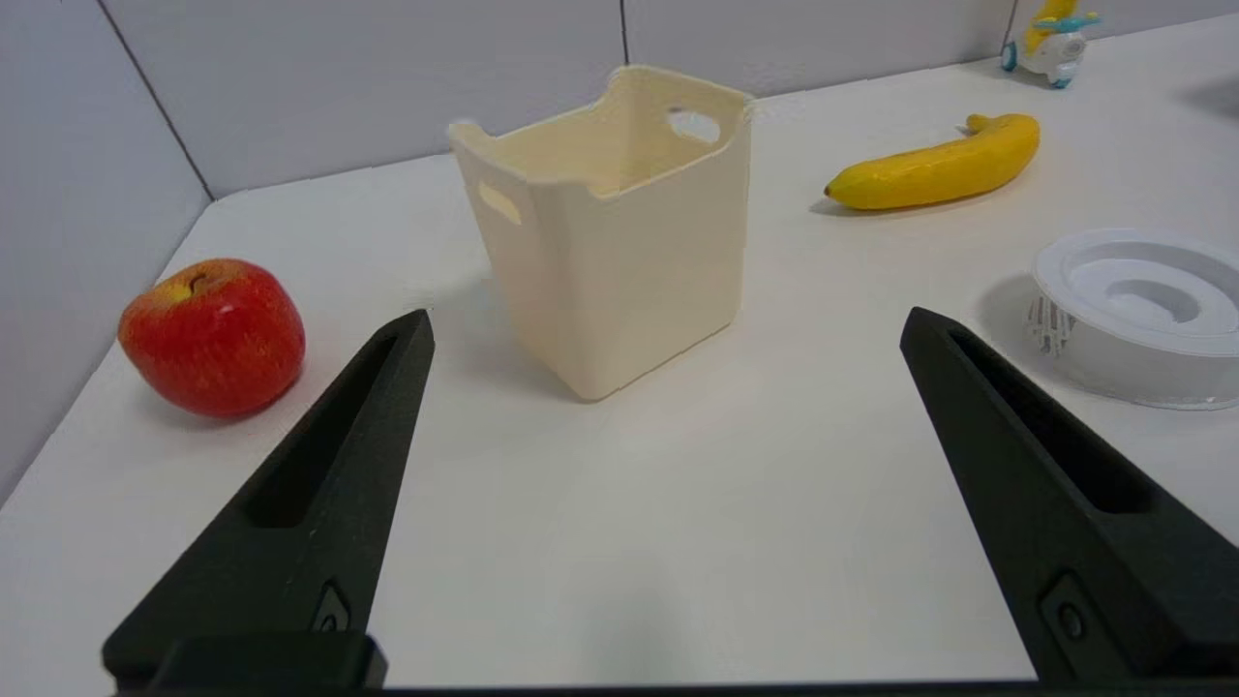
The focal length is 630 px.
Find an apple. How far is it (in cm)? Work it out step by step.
Position in the image: (208, 335)
Edge pixels: (175, 274), (260, 408)
Apparent size = √((260 − 175)² + (408 − 274)²) = 159 px
Physical size ≈ 8.1 cm
Distance from the camera = focal length × physical size ÷ apparent size = 630 × 8.1 ÷ 159 = 32.1 cm
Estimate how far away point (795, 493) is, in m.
0.26
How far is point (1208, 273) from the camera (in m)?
0.31
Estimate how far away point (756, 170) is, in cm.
50.4
